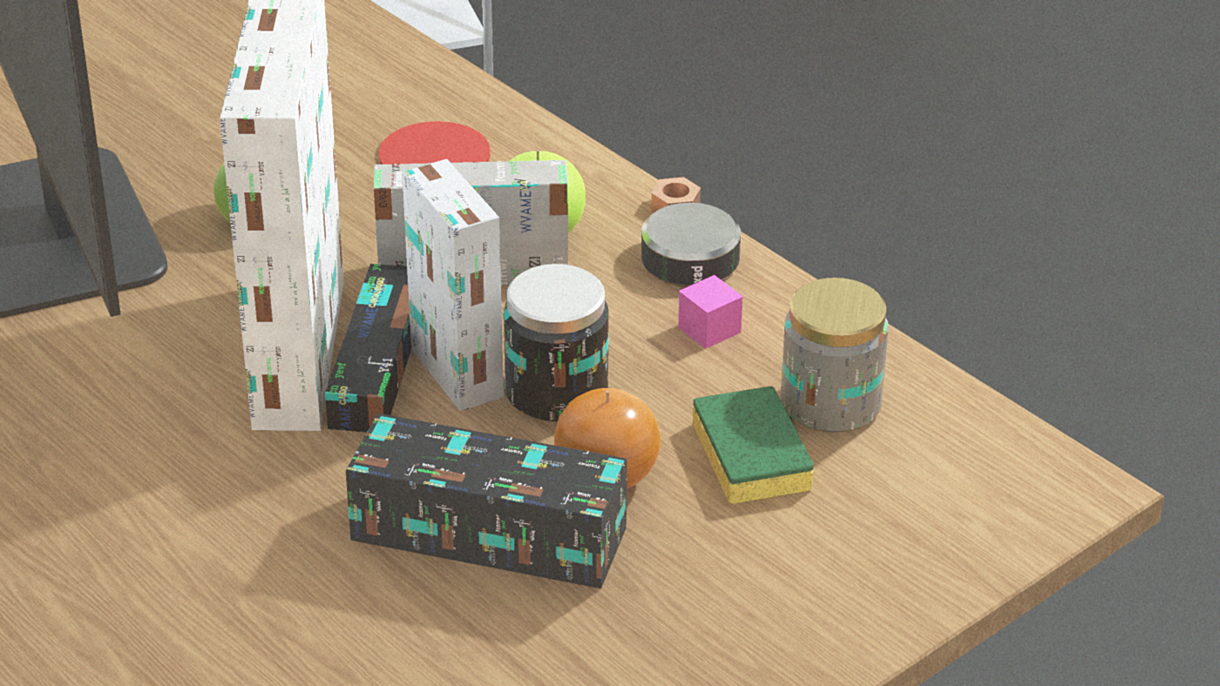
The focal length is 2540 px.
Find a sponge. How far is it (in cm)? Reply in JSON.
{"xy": [752, 444], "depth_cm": 195.8}
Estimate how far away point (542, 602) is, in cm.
185.4
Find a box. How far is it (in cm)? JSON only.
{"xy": [284, 210], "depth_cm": 188.2}
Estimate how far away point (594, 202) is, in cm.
226.9
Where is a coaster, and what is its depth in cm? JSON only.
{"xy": [434, 144], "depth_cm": 233.5}
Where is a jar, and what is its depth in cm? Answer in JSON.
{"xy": [834, 354], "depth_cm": 196.0}
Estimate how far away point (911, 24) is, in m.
3.81
